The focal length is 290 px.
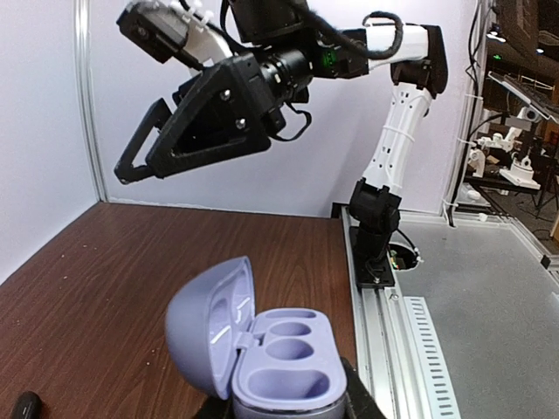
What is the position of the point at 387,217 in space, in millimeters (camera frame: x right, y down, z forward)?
(169, -1, 473)

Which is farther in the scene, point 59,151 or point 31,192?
point 59,151

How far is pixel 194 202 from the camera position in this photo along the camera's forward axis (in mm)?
779

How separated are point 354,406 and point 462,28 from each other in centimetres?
76.7

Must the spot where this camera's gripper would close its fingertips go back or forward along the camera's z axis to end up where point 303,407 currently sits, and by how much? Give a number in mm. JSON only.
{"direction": "back", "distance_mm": 40}

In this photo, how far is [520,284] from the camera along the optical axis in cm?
47.5

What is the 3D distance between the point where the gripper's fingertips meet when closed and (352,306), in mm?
381

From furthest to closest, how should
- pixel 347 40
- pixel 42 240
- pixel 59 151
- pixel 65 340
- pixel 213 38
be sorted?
pixel 59 151 → pixel 42 240 → pixel 65 340 → pixel 347 40 → pixel 213 38

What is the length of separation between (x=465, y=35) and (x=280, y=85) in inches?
23.39

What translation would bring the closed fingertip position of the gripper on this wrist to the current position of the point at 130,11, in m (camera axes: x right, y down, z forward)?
(-0.107, -0.193, 0.052)

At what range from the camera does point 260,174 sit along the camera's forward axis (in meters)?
0.731

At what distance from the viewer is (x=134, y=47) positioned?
60.2cm

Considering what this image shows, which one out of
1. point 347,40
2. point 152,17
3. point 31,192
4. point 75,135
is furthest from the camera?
point 75,135

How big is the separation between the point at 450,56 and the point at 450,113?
14.2cm

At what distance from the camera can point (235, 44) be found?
0.201m

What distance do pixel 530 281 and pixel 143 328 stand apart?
2.476 ft

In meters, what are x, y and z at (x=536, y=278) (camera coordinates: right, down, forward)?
(0.565, 0.135, 0.488)

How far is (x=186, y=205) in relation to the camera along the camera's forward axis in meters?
0.786

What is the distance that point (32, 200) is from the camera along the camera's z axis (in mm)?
529

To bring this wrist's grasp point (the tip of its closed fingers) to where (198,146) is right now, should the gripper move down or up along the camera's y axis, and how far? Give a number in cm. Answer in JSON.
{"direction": "up", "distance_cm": 10.3}

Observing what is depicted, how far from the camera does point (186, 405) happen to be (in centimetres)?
28.6

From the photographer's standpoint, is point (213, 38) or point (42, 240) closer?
point (213, 38)

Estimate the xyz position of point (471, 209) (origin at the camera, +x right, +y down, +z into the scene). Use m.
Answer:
(0.572, -0.027, 0.789)

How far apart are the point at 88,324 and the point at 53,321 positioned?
0.075 metres

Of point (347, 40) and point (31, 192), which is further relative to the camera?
point (31, 192)

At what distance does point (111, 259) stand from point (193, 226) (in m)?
0.205

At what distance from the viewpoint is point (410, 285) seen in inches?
19.29
